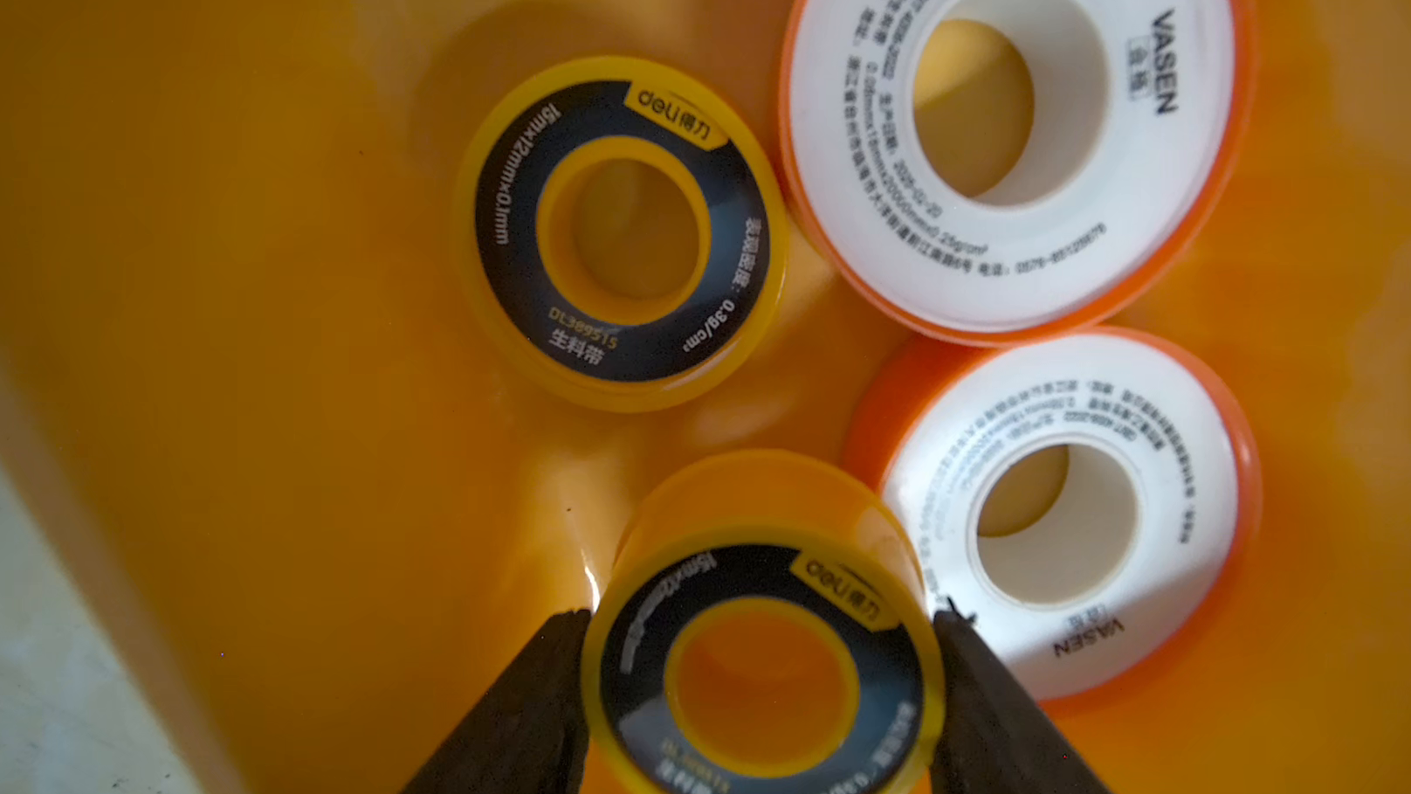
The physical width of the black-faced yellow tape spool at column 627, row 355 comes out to 5.1 cm.
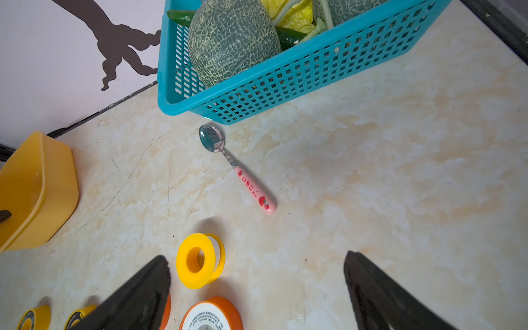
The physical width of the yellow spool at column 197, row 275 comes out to 6.2 cm.
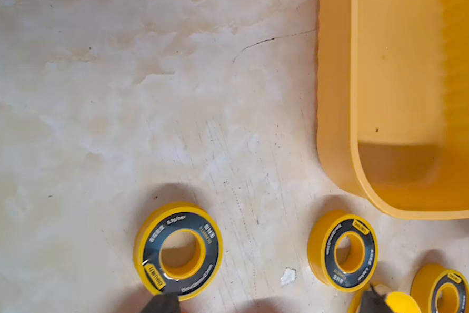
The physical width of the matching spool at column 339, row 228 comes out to 5.8 cm.
